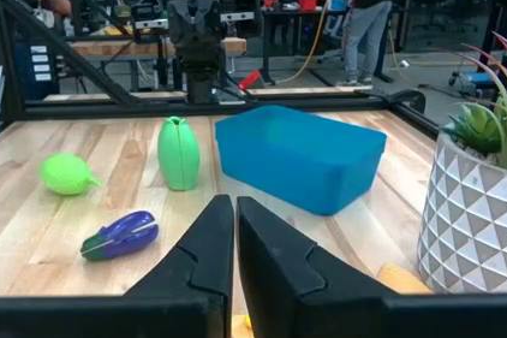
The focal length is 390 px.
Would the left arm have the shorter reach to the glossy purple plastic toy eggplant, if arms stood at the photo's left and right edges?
Yes.

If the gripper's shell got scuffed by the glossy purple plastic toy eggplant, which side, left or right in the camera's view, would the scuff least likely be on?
Right.

